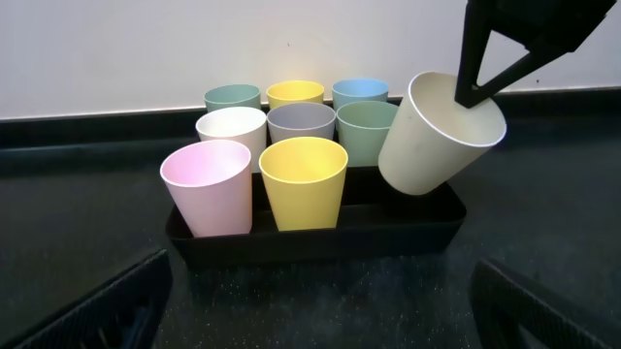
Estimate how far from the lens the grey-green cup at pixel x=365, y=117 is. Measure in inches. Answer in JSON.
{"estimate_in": 14.7}
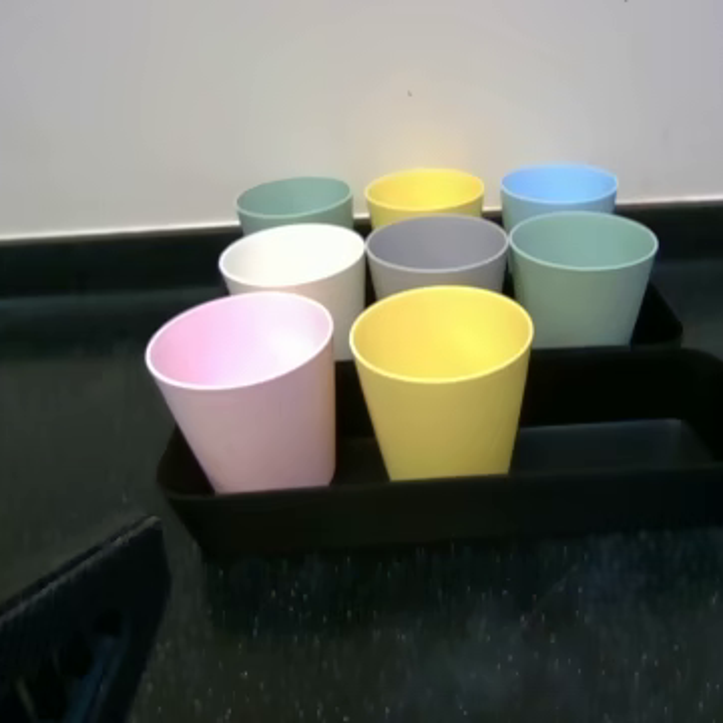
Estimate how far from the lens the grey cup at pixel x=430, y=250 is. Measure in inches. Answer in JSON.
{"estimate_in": 14.9}
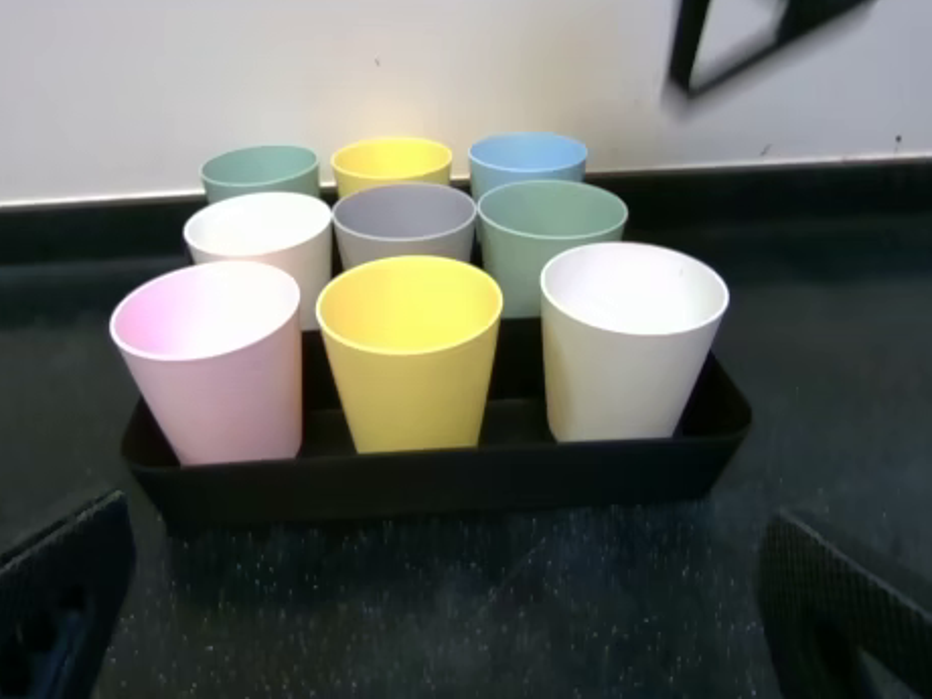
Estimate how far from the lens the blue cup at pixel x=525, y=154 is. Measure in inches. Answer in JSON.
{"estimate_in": 17.5}
